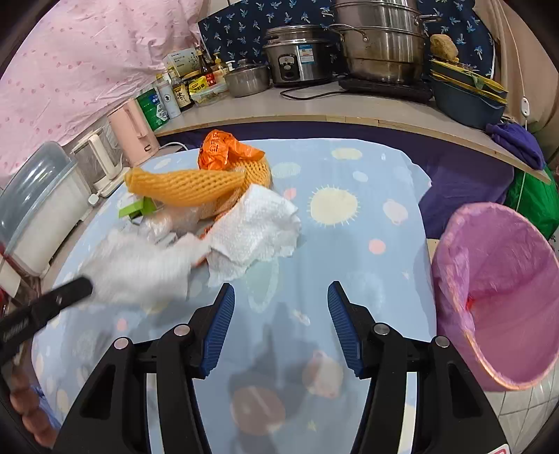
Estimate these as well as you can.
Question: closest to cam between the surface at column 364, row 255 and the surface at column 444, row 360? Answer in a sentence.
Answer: Weighing the surface at column 364, row 255 against the surface at column 444, row 360 for camera distance, the nearer is the surface at column 444, row 360.

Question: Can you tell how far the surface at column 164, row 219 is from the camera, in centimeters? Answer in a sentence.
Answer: From where the picture was taken, the surface at column 164, row 219 is about 21.6 centimeters away.

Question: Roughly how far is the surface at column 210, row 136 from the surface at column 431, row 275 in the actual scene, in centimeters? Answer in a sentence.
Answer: Measured in 3D, the distance from the surface at column 210, row 136 to the surface at column 431, row 275 is 31.3 centimeters.

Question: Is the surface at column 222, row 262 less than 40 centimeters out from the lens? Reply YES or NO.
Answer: YES.

